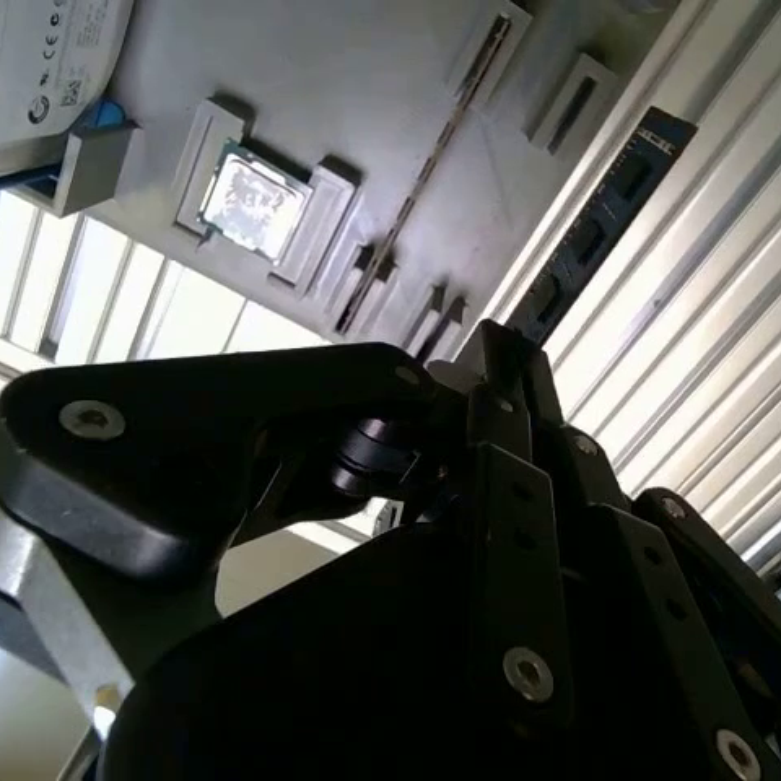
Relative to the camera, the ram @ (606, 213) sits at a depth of 14.0 centimeters.
